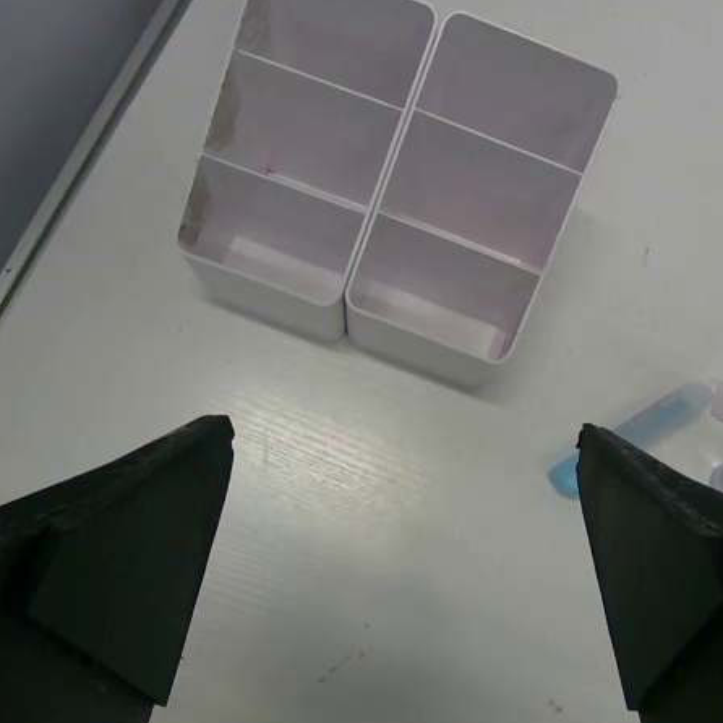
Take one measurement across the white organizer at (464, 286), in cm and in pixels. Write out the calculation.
Actual span ≈ 18.6 cm
Edge pixels: (408, 363), (536, 44)
Apparent span = √((536 - 408)² + (363 - 44)²) = 344 px
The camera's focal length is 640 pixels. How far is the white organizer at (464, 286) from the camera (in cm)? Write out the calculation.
Depth = focal length · actual span / apparent span = 640 · 18.6 / 344 = 34.6 cm
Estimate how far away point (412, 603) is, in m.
0.371
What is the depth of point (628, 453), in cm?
11.7
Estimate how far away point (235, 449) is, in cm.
38.2
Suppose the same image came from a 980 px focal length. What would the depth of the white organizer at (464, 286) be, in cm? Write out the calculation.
Depth = focal length · actual span / apparent span = 980 · 18.6 / 344 = 53.0 cm
